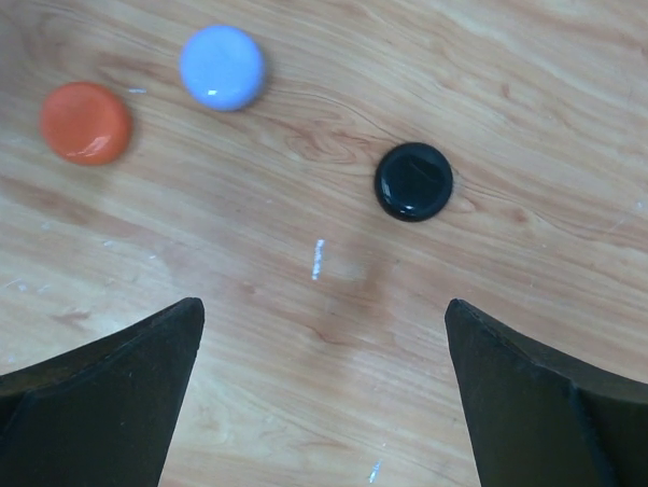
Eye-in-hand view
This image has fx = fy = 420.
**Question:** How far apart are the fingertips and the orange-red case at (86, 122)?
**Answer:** ~20 centimeters

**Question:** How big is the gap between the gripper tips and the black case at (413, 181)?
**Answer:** ~13 centimeters

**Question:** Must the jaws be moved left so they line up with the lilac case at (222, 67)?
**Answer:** yes

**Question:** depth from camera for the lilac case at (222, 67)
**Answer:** ~25 centimeters

